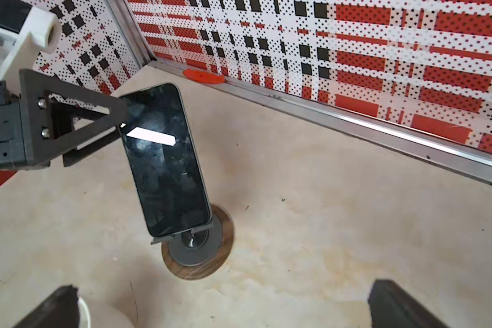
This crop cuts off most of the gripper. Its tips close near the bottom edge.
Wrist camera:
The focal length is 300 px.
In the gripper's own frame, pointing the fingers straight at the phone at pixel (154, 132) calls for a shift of 7.3 centimetres left and 4.7 centimetres down.
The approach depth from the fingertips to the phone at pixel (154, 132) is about 22.1 centimetres.
